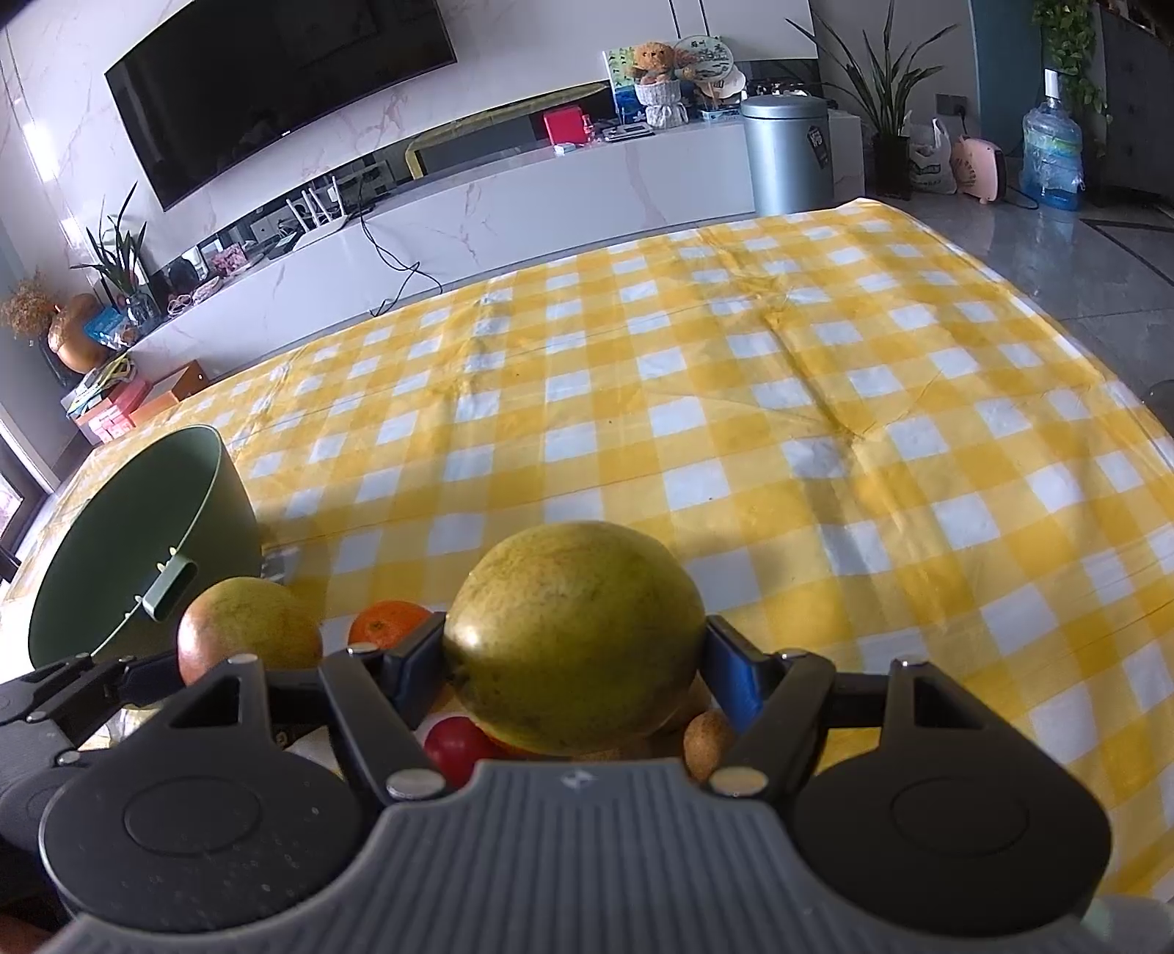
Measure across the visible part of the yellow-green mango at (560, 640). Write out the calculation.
Physical size ≈ 5.9 cm
Edge pixels: (443, 640), (702, 640)
Apparent size = 702 − 443 = 259 px
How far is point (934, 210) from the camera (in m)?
1.37
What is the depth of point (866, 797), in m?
0.05
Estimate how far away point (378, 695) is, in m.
0.08
